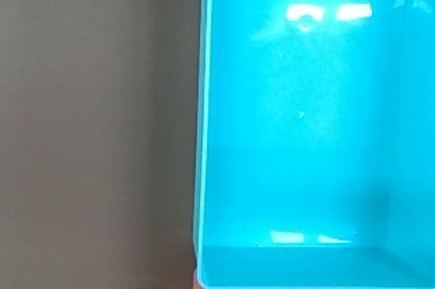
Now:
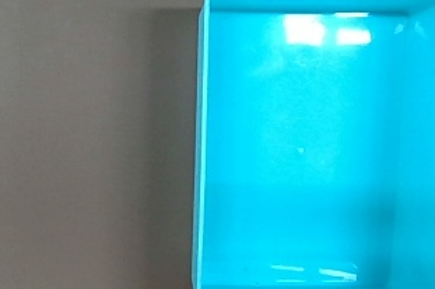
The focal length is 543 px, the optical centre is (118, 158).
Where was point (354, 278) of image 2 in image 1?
[351, 240]
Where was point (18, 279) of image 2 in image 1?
[24, 240]
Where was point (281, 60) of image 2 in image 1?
[283, 25]
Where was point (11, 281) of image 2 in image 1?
[18, 241]
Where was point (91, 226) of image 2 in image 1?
[95, 188]
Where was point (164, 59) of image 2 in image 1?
[167, 23]
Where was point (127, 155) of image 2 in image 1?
[131, 118]
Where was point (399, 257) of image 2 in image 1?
[395, 219]
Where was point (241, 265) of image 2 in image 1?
[241, 227]
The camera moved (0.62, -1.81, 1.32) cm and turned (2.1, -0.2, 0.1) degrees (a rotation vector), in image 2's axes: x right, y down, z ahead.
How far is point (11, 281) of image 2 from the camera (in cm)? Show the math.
Match in image 1: (18, 241)
Lens distortion: small
Without the rotation = (18, 241) rotated by (-2.1, 0.2, -0.1) degrees = (19, 262)
Shift in y = 262 - 281 = -19 px
Pixels from centre = 262 - 158 = 104 px
Depth = (focal length * move down - pixels from centre * move ahead) / shift = (543 * (-1.81) - 104 * 1.32) / (-19) = (-982.83 - 137.28) / (-19) = -1120.11 / (-19) = 59.0 cm
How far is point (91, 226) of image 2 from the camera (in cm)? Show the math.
Match in image 1: (95, 188)
Lens distortion: small
Without the rotation = (95, 188) rotated by (-2.1, 0.2, -0.1) degrees = (97, 208)
Shift in y = 208 - 226 = -18 px
Pixels from centre = 208 - 158 = 50 px
Depth = (focal length * move down - pixels from centre * move ahead) / shift = (543 * (-1.81) - 50 * 1.32) / (-18) = (-982.83 - 66) / (-18) = -1048.83 / (-18) = 58.3 cm
